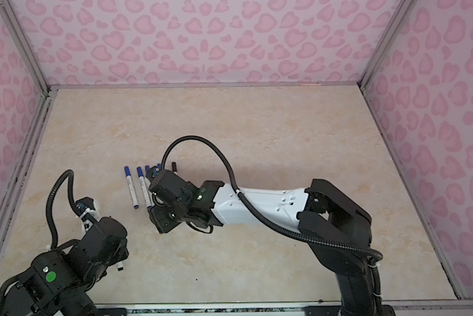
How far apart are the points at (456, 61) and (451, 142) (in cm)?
21.0
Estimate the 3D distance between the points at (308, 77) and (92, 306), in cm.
101.6
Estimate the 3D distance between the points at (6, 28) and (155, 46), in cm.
46.3
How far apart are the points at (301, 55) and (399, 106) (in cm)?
35.0
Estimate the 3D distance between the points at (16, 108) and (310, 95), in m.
1.010
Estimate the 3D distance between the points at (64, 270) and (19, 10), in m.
0.808
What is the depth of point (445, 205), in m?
0.899
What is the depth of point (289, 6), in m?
1.028
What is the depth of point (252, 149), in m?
1.062
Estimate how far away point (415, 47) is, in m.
1.003
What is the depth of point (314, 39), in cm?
112.9
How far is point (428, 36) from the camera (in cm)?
95.3
